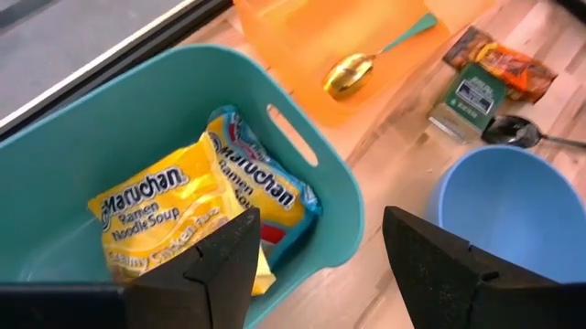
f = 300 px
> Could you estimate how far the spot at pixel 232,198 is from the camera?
21.7cm
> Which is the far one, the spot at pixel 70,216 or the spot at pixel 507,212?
the spot at pixel 507,212
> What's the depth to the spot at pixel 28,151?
18.5cm
